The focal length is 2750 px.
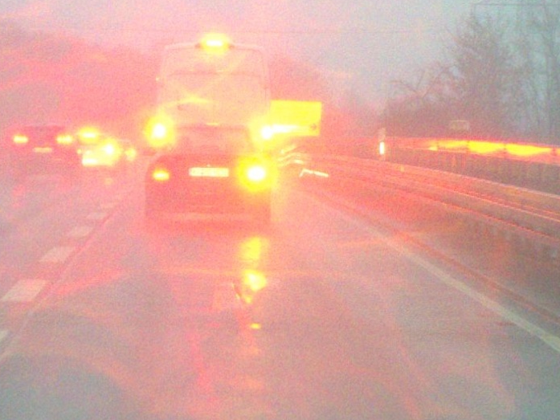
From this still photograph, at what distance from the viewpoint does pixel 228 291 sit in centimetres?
3539

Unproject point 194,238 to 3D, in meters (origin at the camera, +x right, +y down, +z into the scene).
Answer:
(-1.10, 0.37, 35.33)

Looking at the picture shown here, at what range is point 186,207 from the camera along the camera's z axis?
116ft

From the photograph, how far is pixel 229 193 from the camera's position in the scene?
3538 cm

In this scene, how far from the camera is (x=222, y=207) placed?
35.3 meters

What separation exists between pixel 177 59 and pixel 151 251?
10.4 meters

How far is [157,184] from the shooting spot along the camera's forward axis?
35.4 m

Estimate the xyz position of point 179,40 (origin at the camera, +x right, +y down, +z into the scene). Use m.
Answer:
(-1.65, -2.76, 45.10)

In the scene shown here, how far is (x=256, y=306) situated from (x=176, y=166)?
2.05 meters

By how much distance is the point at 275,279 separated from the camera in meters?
35.5

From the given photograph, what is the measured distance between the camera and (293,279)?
1398 inches

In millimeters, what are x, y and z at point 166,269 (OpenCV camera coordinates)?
(-1451, 759, 35254)

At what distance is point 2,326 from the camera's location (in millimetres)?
18818

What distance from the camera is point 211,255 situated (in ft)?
116
